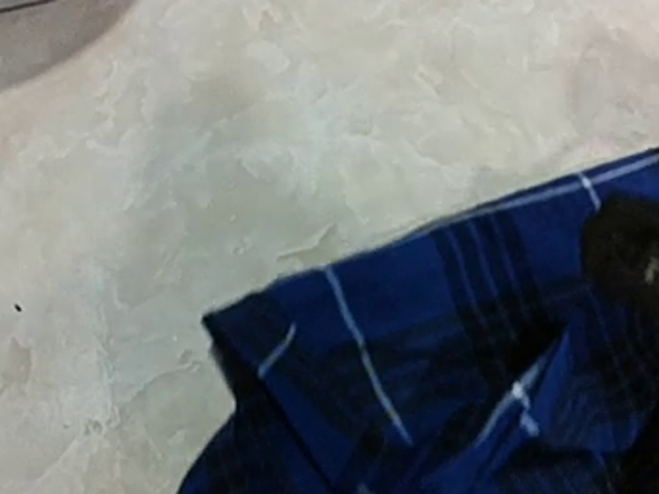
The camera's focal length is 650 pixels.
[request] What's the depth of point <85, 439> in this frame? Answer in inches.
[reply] About 9.8 in
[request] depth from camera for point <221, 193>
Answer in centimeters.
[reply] About 29.0 cm
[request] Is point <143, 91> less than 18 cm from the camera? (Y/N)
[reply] N
